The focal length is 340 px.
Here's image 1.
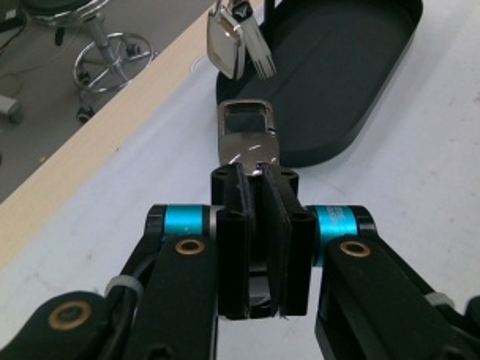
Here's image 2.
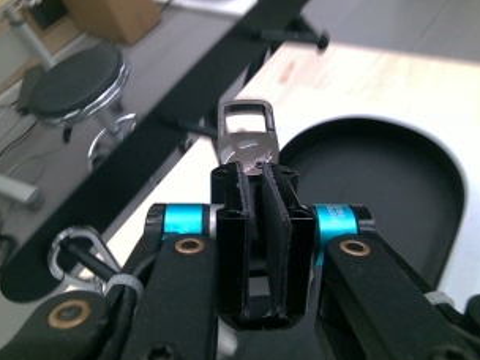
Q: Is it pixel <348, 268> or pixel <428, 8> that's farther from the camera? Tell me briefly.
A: As for pixel <348, 268> and pixel <428, 8>, the farther away is pixel <428, 8>.
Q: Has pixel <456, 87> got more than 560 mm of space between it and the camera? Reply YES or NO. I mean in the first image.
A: NO
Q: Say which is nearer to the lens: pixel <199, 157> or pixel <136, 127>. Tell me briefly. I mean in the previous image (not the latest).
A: Comparing pixel <199, 157> and pixel <136, 127>, the smaller distance from the camera belongs to pixel <199, 157>.
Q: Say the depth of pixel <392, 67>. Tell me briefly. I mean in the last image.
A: Pixel <392, 67> has a depth from the camera of 434 mm.
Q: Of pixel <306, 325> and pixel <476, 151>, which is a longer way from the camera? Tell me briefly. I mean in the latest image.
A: Between pixel <306, 325> and pixel <476, 151>, the more distant from the lens is pixel <476, 151>.
